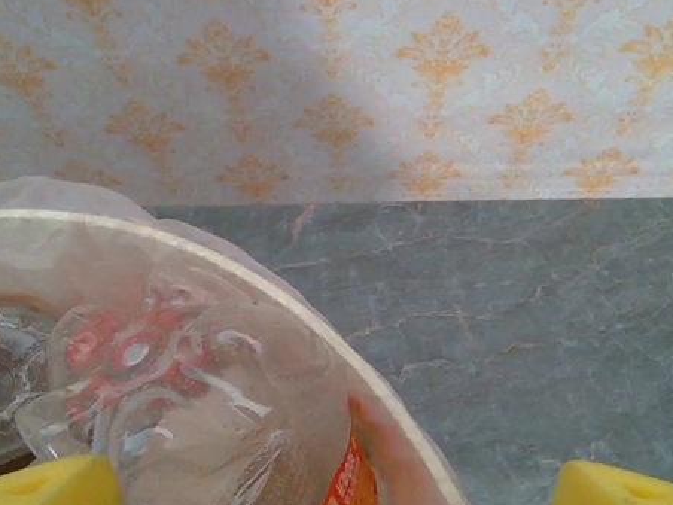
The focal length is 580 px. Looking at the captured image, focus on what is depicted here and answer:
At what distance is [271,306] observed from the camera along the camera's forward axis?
13.9cm

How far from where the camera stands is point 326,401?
13.6 centimetres

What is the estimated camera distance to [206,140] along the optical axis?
0.448 m

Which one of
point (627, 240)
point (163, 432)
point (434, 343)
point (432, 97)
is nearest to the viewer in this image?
point (163, 432)

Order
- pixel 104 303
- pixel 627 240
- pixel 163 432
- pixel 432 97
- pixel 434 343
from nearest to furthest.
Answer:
pixel 163 432 → pixel 104 303 → pixel 432 97 → pixel 434 343 → pixel 627 240

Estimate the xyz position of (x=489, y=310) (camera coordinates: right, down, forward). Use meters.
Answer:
(0.119, 0.046, 0.456)

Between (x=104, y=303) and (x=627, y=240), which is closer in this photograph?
(x=104, y=303)

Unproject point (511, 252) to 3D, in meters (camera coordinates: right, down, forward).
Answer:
(0.144, 0.000, 0.481)

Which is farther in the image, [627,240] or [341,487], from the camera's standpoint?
[627,240]

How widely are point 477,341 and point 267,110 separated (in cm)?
23.2

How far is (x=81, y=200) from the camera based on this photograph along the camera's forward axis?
6.18 inches

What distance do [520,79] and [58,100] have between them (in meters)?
0.322

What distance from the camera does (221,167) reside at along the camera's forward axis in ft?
1.561

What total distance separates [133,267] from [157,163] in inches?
13.19

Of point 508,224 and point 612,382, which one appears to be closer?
point 612,382

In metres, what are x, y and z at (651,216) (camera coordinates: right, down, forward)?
(0.267, -0.030, 0.493)

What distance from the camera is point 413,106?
0.417 m

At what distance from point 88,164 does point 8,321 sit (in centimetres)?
32.8

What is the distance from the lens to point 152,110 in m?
0.421

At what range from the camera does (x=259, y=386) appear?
0.136 meters

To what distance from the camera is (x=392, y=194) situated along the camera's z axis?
1.652 ft

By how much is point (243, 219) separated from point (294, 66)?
0.163 metres

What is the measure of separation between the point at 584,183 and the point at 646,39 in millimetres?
145
